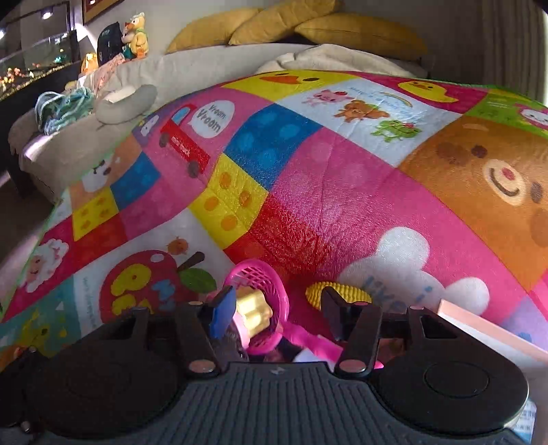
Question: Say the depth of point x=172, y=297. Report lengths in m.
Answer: Maybe 0.248 meters.

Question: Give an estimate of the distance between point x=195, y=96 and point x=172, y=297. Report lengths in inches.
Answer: Approximately 14.4 inches.

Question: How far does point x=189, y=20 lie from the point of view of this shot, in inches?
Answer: It's 33.5 inches away.

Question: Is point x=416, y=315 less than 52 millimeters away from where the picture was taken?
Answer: no

